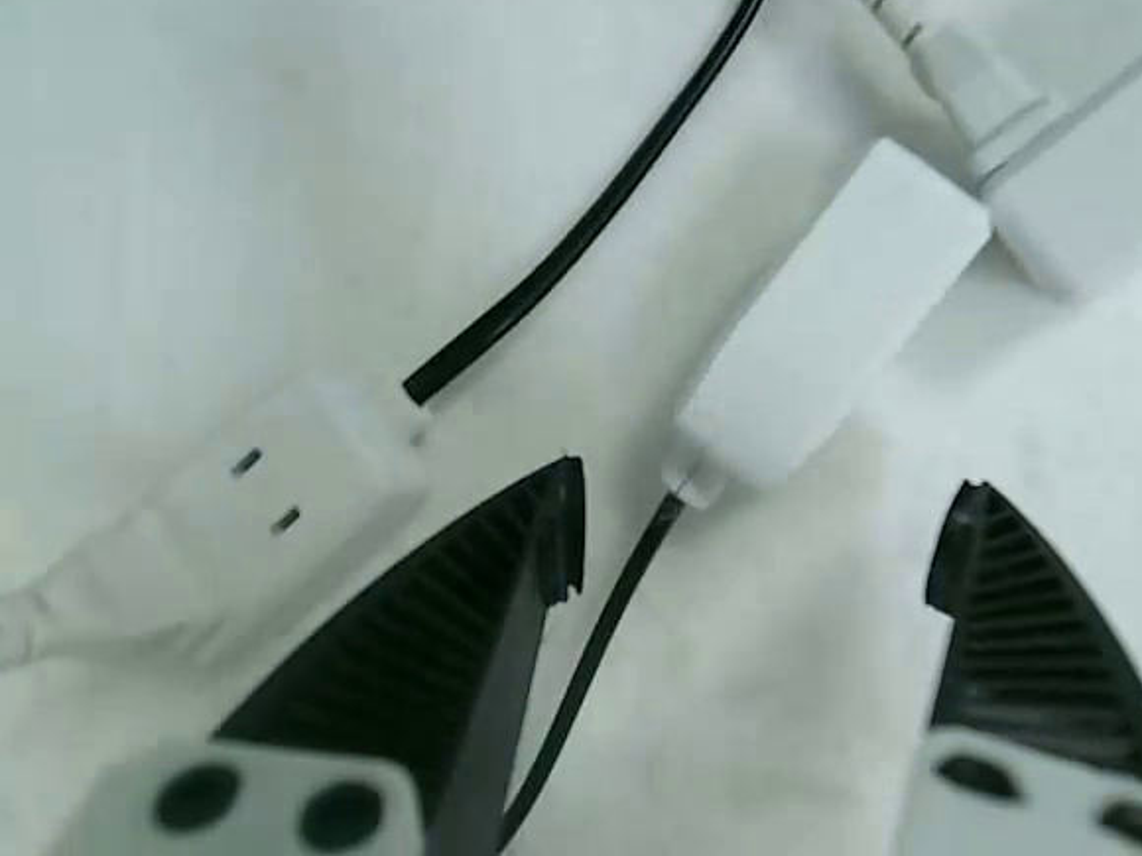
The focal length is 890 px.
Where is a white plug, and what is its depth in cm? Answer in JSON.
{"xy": [827, 333], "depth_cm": 12.5}
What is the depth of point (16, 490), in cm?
17.9
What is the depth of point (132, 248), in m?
0.176
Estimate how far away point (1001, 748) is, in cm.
7.7
